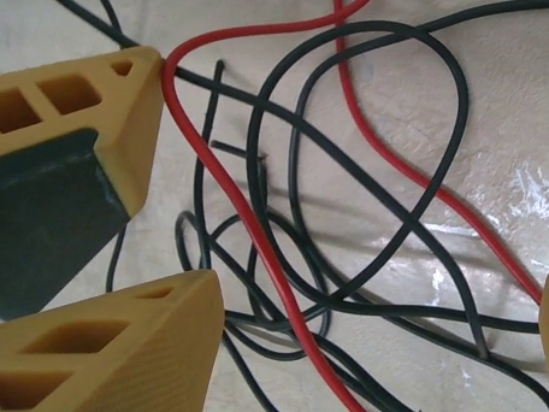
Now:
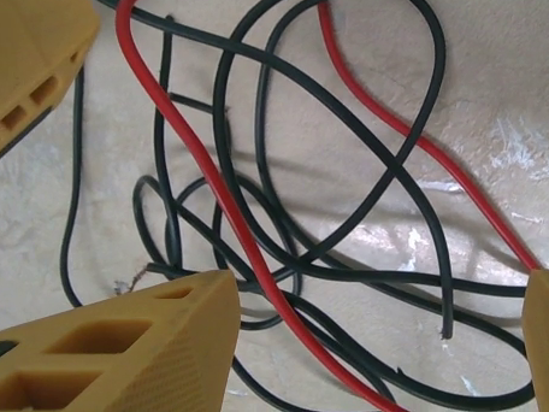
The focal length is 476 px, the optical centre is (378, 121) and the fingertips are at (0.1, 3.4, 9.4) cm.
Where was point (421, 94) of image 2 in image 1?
[444, 144]
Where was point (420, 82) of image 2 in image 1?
[443, 132]
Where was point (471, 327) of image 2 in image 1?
[493, 368]
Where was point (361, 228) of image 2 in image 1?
[389, 268]
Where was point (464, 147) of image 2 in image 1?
[484, 195]
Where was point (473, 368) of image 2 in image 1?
[494, 409]
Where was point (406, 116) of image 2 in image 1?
[427, 167]
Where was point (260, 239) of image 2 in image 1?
[292, 279]
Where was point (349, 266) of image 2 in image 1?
[376, 303]
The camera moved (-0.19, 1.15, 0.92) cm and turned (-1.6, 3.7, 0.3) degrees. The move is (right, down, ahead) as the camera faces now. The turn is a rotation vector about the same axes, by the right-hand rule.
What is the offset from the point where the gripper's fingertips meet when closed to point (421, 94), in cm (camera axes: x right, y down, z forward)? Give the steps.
Same point in image 1: (444, 144)
Lens distortion: small
Corrected for the turn = (444, 144) rotated by (1.6, -3.7, -0.3) degrees = (413, 130)
Shift in y = 130 - 94 = 36 px
Pixels from centre = 130 - 121 = 9 px
Depth = (focal length * move down - pixels from centre * move ahead) / shift = (476 * 1.15 - 9 * 0.92) / 36 = (547.4 - 8.28) / 36 = 539.12 / 36 = 15.0 cm
Right of the camera = (x - centre x) * depth / focal length = (421 - 378) * 15.0 / 476 = 1.4 cm
Down from the camera = (y - centre y) * depth / focal length = (94 - 121) * 15.0 / 476 = -0.9 cm
From the fingertips = (right, down, depth) - fingertips = (1.4, -0.9, 15.0) - (0.1, 3.4, 9.4) = (1.3, -4.3, 5.6) cm
Between the fingers? no
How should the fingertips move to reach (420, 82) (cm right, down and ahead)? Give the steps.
Same point in image 1: (443, 132)
Lens distortion: small
Corrected for the turn = (443, 132) rotated by (1.6, -3.7, -0.3) degrees = (412, 118)
Shift in y = 118 - 82 = 36 px
Pixels from centre = 118 - 121 = -3 px
Depth = (focal length * move down - pixels from centre * move ahead) / shift = (476 * 1.15 - (-3) * 0.92) / 36 = (547.4 - (-2.76)) / 36 = 550.16 / 36 = 15.3 cm
Right of the camera = (x - centre x) * depth / focal length = (420 - 378) * 15.3 / 476 = 1.4 cm
Down from the camera = (y - centre y) * depth / focal length = (82 - 121) * 15.3 / 476 = -1.3 cm
From the fingertips = (right, down, depth) - fingertips = (1.4, -1.3, 15.3) - (0.1, 3.4, 9.4) = (1.3, -4.7, 5.9) cm
Between the fingers? no
